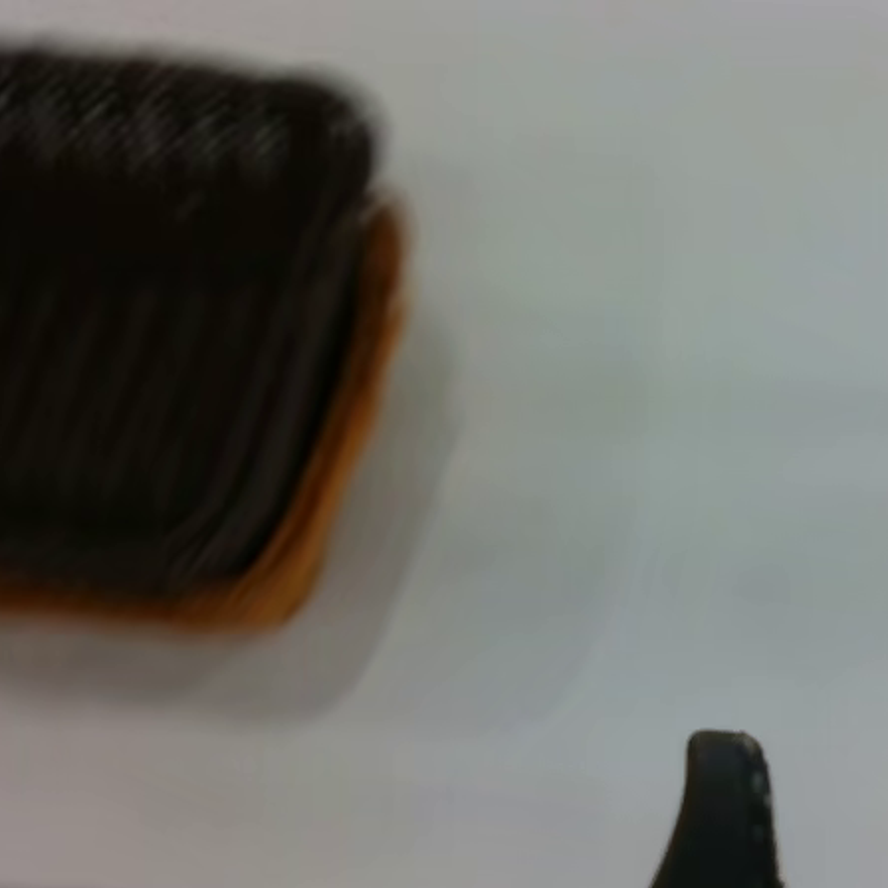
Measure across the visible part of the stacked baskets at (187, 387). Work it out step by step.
True size ≈ 21.7 cm
Edges: (187, 64), (187, 629)
Size in pixels = 629 - 64 = 565 px
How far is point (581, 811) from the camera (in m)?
0.459
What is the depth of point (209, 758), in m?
0.476
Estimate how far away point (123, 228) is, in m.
0.516
